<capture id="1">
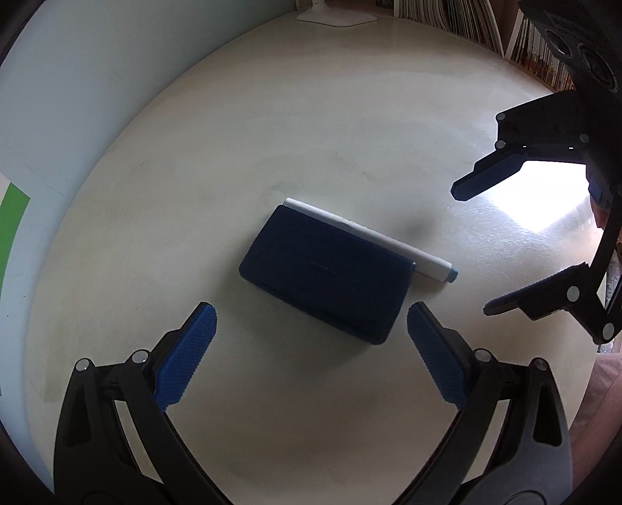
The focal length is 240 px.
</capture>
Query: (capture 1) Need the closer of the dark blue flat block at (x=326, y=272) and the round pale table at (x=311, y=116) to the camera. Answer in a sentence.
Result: Depth-wise, of the dark blue flat block at (x=326, y=272) and the round pale table at (x=311, y=116), the nearer is the dark blue flat block.
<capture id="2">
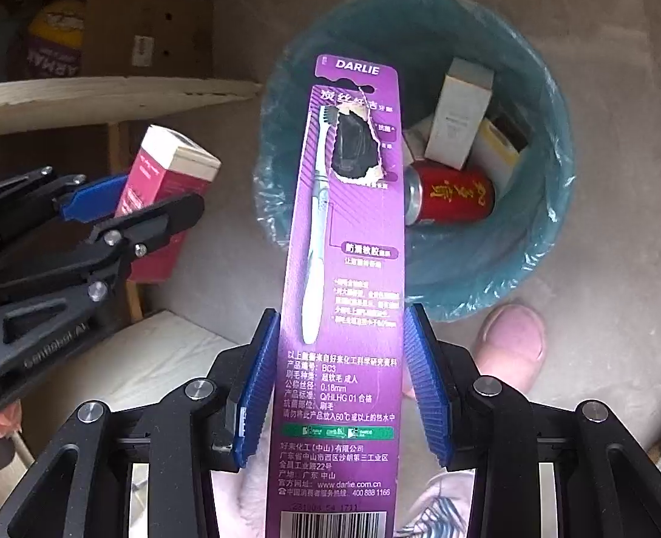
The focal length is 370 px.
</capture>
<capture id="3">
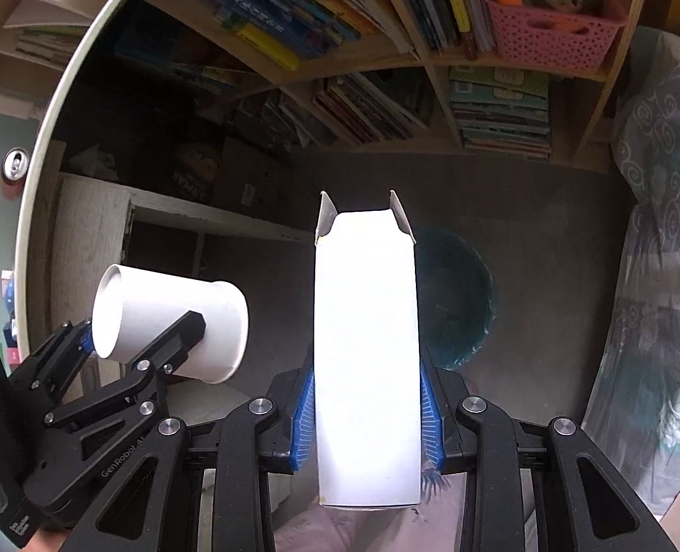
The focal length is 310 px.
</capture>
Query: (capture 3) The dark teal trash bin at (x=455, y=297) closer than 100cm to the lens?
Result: Yes
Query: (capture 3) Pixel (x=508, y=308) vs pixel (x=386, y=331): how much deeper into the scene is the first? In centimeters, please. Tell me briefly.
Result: The front-to-back separation from pixel (x=386, y=331) back to pixel (x=508, y=308) is 53.8cm.
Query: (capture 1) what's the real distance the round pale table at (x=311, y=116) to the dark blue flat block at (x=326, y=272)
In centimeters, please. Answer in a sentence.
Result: Measured point to point, the round pale table at (x=311, y=116) and the dark blue flat block at (x=326, y=272) are 15.4cm apart.
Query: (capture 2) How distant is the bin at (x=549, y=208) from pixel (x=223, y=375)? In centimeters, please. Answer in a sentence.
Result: The bin at (x=549, y=208) lies at a distance from pixel (x=223, y=375) of about 20.5cm.
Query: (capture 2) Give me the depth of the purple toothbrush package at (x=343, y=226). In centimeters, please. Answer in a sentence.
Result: The camera sees the purple toothbrush package at (x=343, y=226) at a depth of 13.0cm.
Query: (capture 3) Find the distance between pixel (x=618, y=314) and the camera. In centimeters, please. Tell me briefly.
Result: The range from the camera to pixel (x=618, y=314) is 37.5cm.
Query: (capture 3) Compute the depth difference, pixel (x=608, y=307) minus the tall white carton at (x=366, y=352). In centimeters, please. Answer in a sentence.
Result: Behind the tall white carton at (x=366, y=352), at a greater camera distance, sits pixel (x=608, y=307), by 41.5cm.
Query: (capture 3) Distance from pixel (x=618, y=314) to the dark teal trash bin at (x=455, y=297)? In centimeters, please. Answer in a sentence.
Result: As the crow flies, the dark teal trash bin at (x=455, y=297) to pixel (x=618, y=314) is 34.0cm.
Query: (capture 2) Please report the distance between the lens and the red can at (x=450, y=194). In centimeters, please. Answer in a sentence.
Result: Looking through the camera, the red can at (x=450, y=194) is about 37.2cm away.
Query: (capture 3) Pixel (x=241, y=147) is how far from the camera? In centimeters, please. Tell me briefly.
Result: From the lens, pixel (x=241, y=147) is about 73.1cm away.
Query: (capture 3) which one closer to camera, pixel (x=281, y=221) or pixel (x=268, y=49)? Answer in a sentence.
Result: In the depth comparison of pixel (x=281, y=221) and pixel (x=268, y=49), the closer one is pixel (x=268, y=49).
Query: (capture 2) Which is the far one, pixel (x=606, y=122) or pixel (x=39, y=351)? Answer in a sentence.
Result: In terms of distance to the camera, between pixel (x=606, y=122) and pixel (x=39, y=351) the larger belongs to pixel (x=606, y=122).
